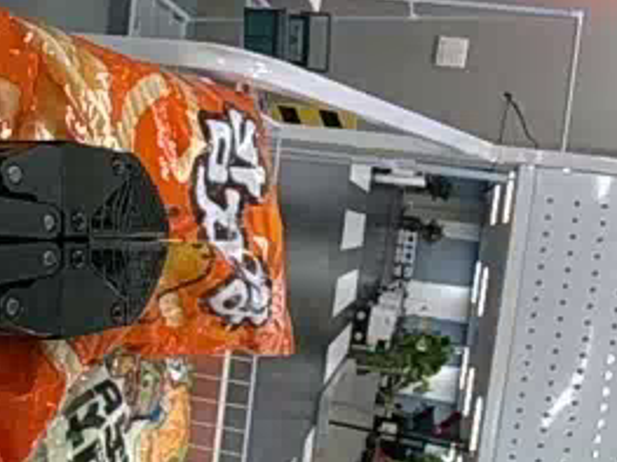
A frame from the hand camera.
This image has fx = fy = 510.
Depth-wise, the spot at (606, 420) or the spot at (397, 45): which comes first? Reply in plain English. Should be the spot at (606, 420).
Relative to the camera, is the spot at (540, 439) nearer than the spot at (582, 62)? yes
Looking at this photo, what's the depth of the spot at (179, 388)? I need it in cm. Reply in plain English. It's roughly 49.2 centimeters from the lens.
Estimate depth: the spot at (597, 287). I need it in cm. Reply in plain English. I'd say 47.6 centimeters.
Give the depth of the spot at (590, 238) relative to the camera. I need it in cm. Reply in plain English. It's about 47.6 centimeters away.
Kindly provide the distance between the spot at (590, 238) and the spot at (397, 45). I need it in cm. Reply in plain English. About 183.3 centimeters apart.
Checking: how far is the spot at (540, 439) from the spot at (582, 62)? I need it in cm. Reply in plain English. 190.0 centimeters
